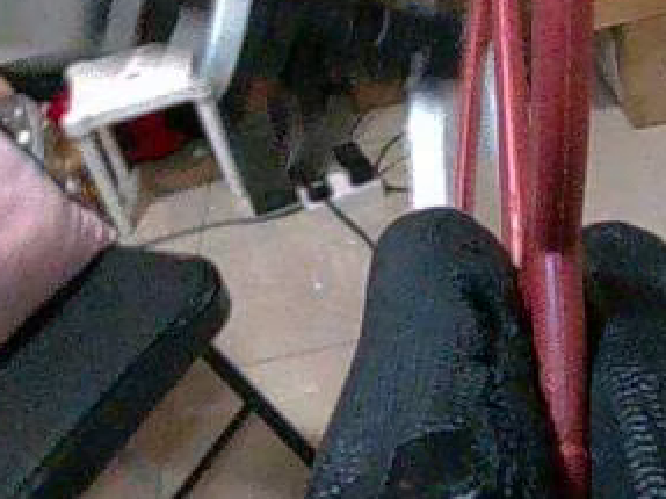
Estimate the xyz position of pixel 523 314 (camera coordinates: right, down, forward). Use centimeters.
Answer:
(1.5, 0.5, 7.2)

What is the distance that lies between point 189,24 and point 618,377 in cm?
26.0

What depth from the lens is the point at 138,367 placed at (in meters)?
0.87

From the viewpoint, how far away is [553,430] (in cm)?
6.7

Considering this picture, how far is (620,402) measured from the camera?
0.214 feet

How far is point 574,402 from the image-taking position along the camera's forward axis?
6.7cm

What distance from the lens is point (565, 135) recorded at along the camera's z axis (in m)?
0.07

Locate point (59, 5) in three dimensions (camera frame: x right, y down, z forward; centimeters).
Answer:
(-8.4, -7.6, 29.9)

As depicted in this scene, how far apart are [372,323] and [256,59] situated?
0.24 metres

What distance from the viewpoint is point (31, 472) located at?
2.645ft

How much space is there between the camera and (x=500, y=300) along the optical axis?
0.236 feet

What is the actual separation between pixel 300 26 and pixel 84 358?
25.46 inches

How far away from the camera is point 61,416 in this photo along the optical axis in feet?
2.76

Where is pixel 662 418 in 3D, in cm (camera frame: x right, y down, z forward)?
(2.2, 1.2, 6.3)

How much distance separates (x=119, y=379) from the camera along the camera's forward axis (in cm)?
85.6
